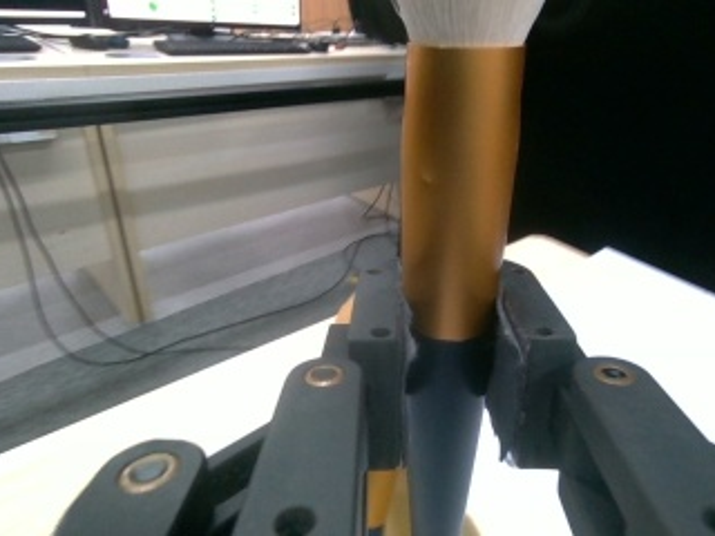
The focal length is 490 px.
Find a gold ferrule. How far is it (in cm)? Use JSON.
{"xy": [463, 81], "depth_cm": 7.2}
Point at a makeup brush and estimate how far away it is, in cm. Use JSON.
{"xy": [465, 32], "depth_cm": 7.4}
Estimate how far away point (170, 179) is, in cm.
131.5
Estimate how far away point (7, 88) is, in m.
0.830
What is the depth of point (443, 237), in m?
0.079
